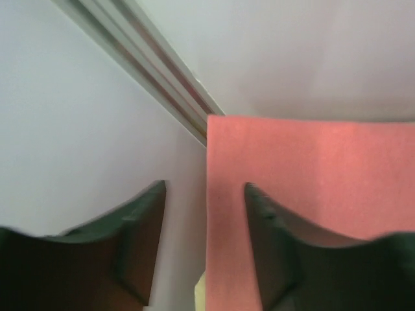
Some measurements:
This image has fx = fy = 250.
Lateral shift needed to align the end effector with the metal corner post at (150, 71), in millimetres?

Left by 47 mm

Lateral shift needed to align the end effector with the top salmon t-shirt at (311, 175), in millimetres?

Right by 70 mm

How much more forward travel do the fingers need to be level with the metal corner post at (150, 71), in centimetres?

10.7 cm

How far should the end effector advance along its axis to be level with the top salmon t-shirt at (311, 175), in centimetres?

1.9 cm

